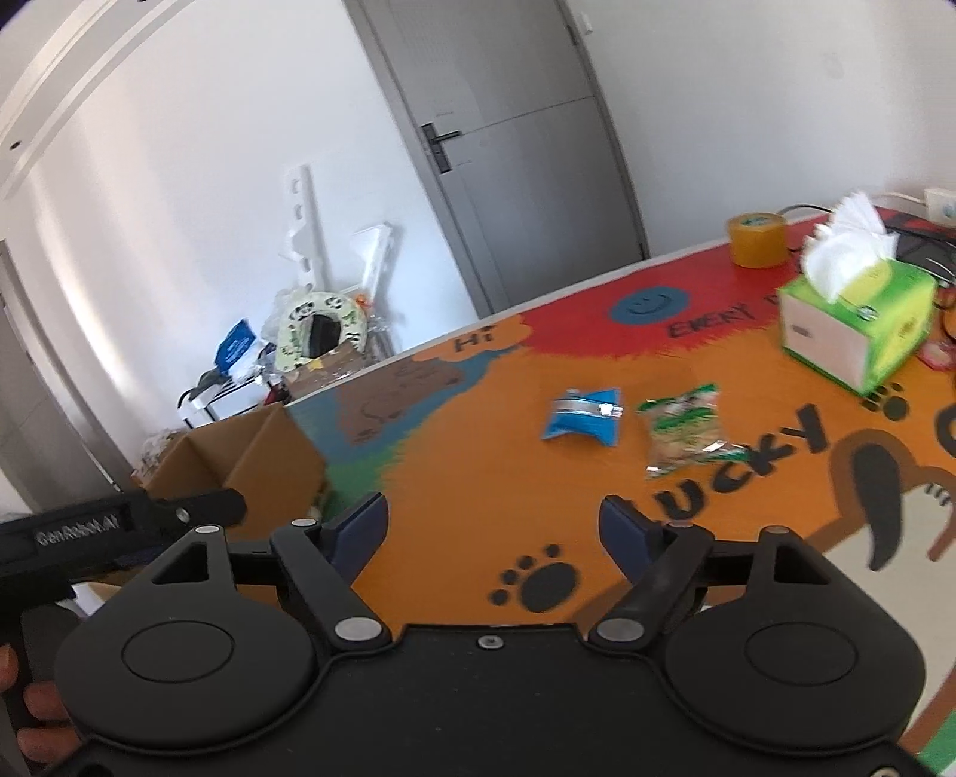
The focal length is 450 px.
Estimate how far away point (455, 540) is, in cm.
30.0
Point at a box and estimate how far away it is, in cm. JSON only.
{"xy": [262, 454], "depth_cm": 31.2}
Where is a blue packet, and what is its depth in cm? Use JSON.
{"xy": [582, 416], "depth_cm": 32.5}
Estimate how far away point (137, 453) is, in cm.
218.6
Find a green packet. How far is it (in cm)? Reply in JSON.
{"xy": [685, 436], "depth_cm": 26.8}
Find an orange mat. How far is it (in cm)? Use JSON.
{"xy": [478, 454], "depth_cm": 37.0}
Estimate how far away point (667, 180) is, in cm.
141.5
